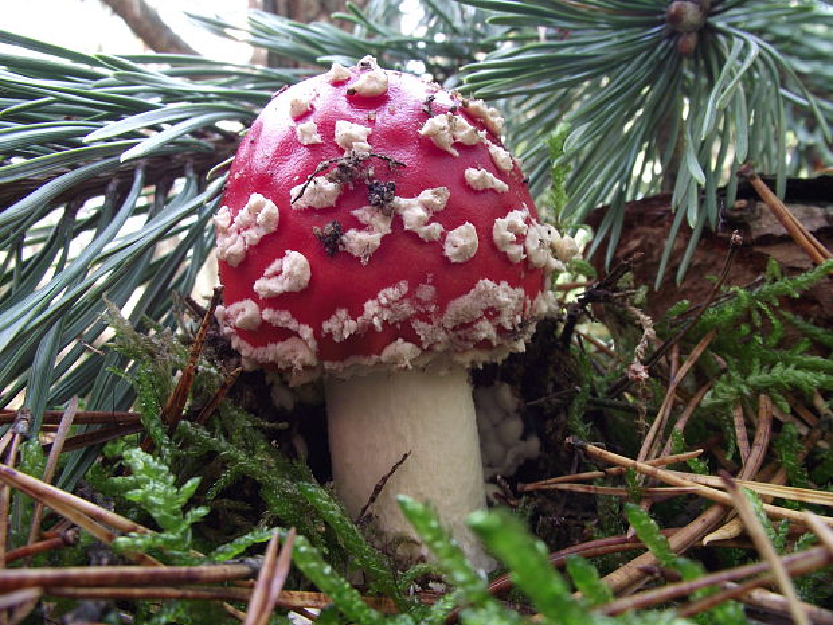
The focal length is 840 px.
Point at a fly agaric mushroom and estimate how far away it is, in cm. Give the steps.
Location: (384, 274)
Opposite edges: (348, 69), (477, 561)
Size in pixels = √((477 − 348)² + (561 − 69)²) = 509 px
Physical size ≈ 9.0 cm
Depth = focal length × physical size / size in pixels = 840 × 9.0 / 509 = 14.9 cm
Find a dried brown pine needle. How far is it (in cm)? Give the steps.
Location: (607, 471)
Opposite edges: (517, 489), (702, 453)
Size in pixels = √((702 − 517)² + (489 − 453)²) = 188 px
Physical size ≈ 3.3 cm
Depth = focal length × physical size / size in pixels = 840 × 3.3 / 188 = 14.7 cm
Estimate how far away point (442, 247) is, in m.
0.14
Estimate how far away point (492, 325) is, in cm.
15.0
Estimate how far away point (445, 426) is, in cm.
16.6
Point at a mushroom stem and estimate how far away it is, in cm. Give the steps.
Location: (417, 432)
Opposite edges: (360, 375), (489, 566)
Size in pixels = √((489 − 360)² + (566 − 375)²) = 230 px
Physical size ≈ 4.5 cm
Depth = focal length × physical size / size in pixels = 840 × 4.5 / 230 = 16.4 cm
